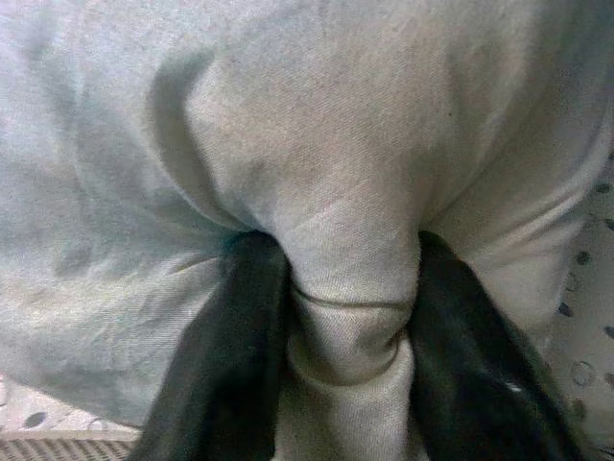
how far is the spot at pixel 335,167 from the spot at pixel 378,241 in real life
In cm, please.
1.5

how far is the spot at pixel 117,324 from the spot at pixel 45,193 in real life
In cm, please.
3.3

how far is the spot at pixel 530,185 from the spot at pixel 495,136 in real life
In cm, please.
3.2

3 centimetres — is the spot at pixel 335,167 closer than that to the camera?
Nope

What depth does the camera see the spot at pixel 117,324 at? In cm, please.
9.1

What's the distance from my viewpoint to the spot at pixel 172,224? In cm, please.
8.3

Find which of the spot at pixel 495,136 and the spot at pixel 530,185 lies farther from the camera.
spot at pixel 530,185

